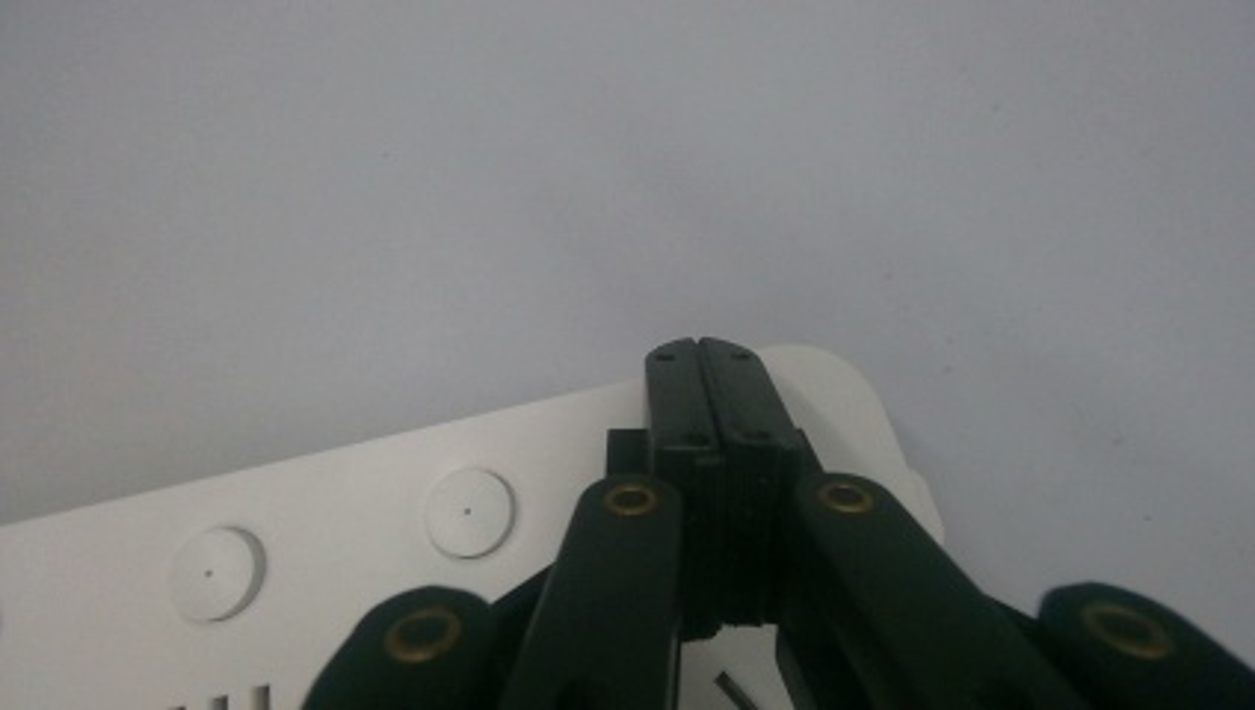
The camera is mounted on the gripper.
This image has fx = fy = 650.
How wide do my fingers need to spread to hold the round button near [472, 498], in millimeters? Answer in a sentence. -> The span of the round button near [472, 498] from edge to edge is 14 mm.
